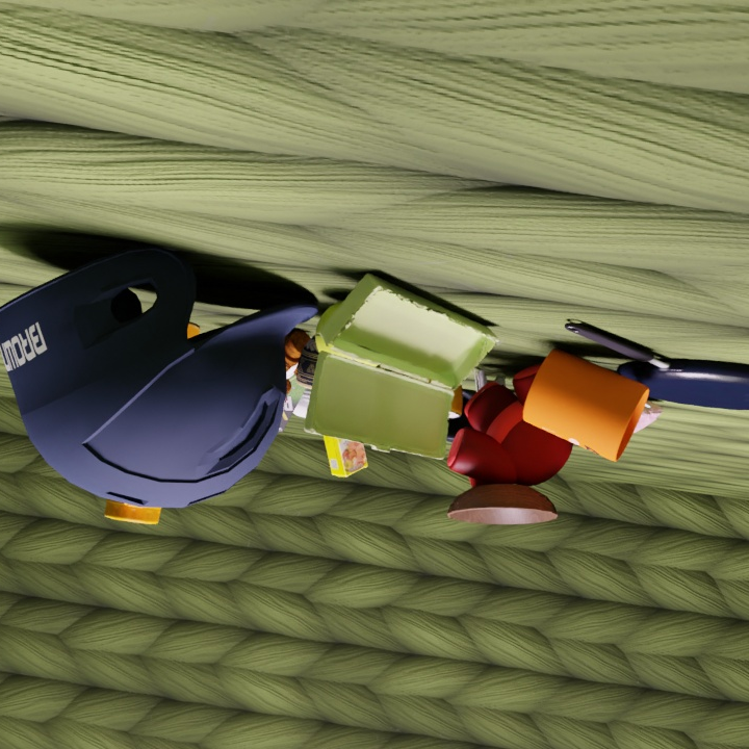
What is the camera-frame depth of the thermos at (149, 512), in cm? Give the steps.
Edge pixels: (189, 322), (146, 525)
True span across the view ≈ 23.7 cm
Apparent span = √((189 - 146)² + (525 - 322)²) = 208 px
Focal length ≈ 950 px
Depth = focal length × true span / apparent span = 950 × 23.7 / 208 = 108.2 cm
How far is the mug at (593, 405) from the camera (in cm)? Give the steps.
Edge pixels: (532, 380), (636, 427)
True span across the view ≈ 11.1 cm
Apparent span = √((636 - 532)² + (427 - 380)²) = 114 px
Depth = focal length × true span / apparent span = 950 × 11.1 / 114 = 92.5 cm
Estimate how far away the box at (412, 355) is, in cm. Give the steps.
Edge pixels: (316, 324), (460, 388)
True span across the view ≈ 13.2 cm
Apparent span = √((460 - 316)² + (388 - 324)²) = 158 px
Depth = focal length × true span / apparent span = 950 × 13.2 / 158 = 79.4 cm
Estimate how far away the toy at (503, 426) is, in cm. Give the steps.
Edge pixels: (451, 445), (572, 445)
True span across the view ≈ 13.8 cm
Apparent span = 572 - 451 = 121 px
Depth = focal length × true span / apparent span = 950 × 13.8 / 121 = 108.3 cm
